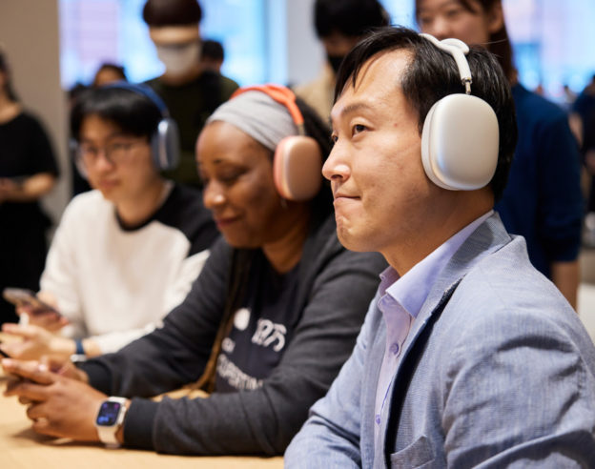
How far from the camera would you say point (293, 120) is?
1.55 metres

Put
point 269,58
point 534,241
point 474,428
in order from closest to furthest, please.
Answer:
point 474,428 < point 534,241 < point 269,58

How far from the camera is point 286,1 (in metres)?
7.29

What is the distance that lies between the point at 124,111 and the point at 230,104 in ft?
1.98

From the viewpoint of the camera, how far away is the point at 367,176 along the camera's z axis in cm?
91

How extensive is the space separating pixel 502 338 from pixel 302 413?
0.61 m

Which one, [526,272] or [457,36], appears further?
[457,36]

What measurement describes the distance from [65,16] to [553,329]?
6.13 m

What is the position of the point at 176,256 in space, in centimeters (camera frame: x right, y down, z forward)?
(-34, 6, 201)

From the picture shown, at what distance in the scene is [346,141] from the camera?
960 mm

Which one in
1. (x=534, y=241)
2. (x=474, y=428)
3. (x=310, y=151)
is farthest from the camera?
(x=534, y=241)

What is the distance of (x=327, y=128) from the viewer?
1541 millimetres

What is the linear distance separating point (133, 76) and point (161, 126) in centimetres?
477

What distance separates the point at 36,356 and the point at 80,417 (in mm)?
403

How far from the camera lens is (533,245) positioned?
1794 mm

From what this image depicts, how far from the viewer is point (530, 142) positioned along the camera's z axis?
5.60 feet

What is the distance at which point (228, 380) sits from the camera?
154 centimetres

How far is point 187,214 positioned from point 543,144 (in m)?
1.01

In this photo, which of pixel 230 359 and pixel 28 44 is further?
pixel 28 44

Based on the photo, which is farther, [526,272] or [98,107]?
[98,107]

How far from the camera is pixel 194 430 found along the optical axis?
126 centimetres

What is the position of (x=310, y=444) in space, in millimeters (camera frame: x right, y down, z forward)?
(20, 323, 1094)

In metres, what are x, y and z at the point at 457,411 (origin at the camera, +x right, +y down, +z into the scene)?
(0.17, 0.18, 0.74)
